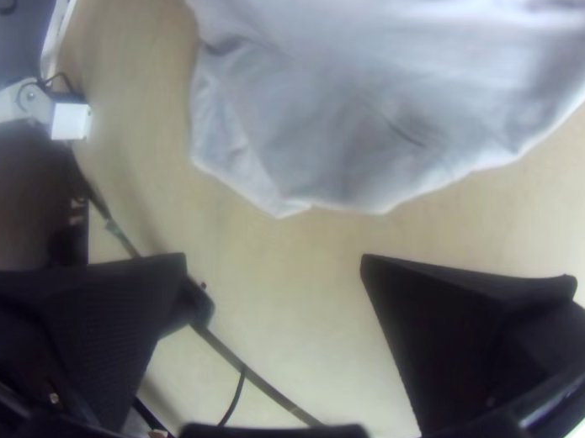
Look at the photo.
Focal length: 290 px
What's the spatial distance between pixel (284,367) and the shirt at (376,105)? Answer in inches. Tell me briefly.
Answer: Between pixel (284,367) and the shirt at (376,105), the distance is 8.2 in.
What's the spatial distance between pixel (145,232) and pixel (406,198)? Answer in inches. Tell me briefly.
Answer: Between pixel (145,232) and pixel (406,198), the distance is 10.2 in.
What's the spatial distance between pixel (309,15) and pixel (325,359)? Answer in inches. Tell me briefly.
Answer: Between pixel (309,15) and pixel (325,359), the distance is 9.6 in.
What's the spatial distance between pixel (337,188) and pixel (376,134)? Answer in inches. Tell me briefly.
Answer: Between pixel (337,188) and pixel (376,134), the distance is 1.6 in.
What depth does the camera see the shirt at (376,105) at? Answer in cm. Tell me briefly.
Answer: Seen from the camera, the shirt at (376,105) lies at a depth of 15.0 cm.
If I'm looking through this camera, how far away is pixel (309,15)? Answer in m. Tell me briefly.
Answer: The estimated depth of pixel (309,15) from the camera is 0.154 m.
